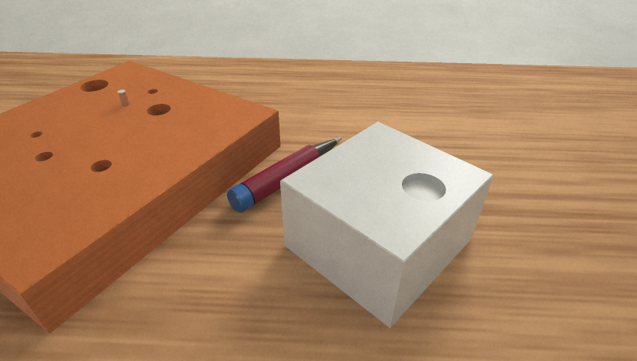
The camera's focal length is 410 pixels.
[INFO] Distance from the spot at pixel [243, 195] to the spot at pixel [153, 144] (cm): 6.1
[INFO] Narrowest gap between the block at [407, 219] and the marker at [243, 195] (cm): 3.1
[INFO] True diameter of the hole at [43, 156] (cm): 0.9
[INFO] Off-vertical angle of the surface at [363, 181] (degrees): 90
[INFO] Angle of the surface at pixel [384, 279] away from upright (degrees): 0
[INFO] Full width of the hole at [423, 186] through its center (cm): 1.9
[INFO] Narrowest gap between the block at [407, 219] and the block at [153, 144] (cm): 5.5
